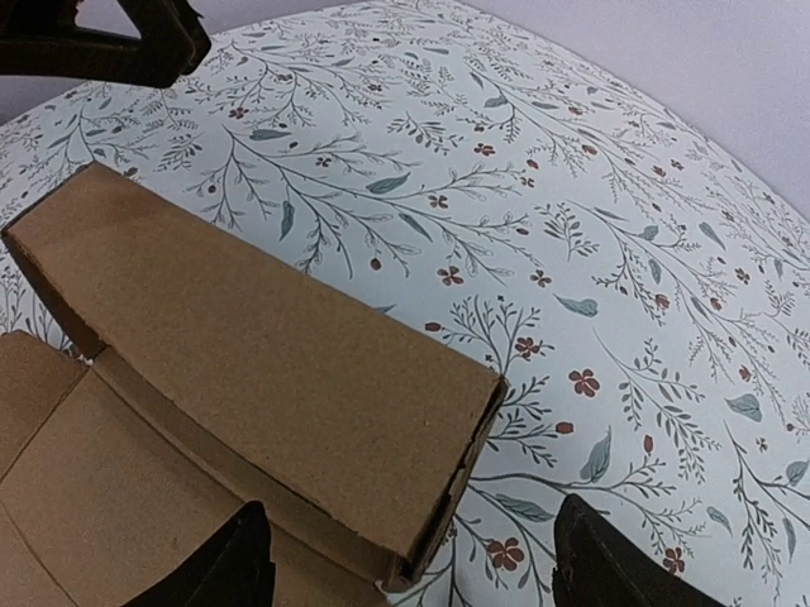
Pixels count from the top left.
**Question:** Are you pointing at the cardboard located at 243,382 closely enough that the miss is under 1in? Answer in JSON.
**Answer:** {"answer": false}

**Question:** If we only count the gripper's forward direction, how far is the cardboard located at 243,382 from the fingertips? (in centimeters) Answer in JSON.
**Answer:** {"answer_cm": 1.4}

